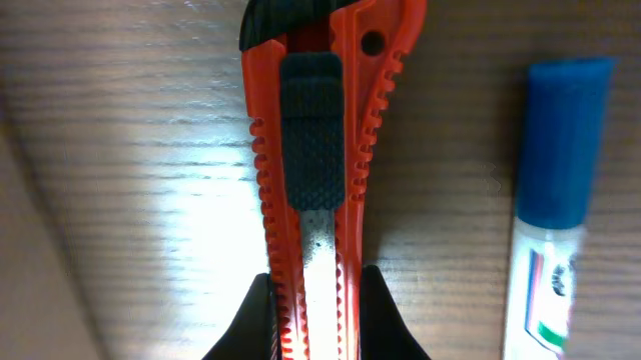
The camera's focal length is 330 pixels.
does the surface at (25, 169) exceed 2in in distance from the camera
yep
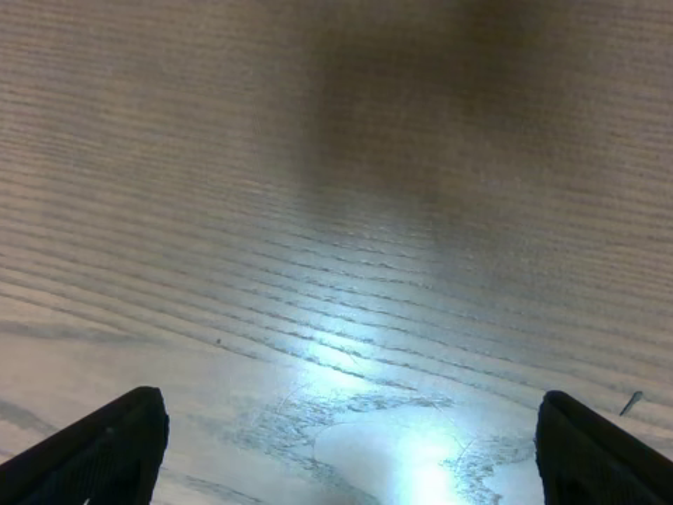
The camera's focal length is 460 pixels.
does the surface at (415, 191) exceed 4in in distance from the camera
yep
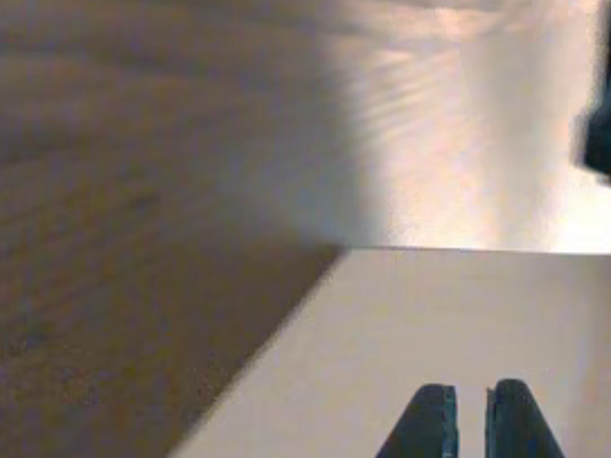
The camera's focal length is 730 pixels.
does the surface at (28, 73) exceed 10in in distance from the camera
nope
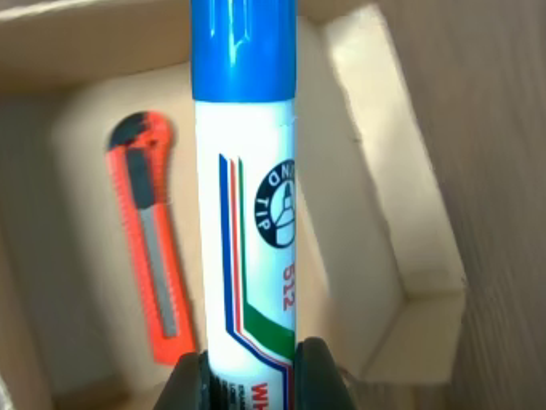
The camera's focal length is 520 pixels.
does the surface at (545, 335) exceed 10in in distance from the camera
yep
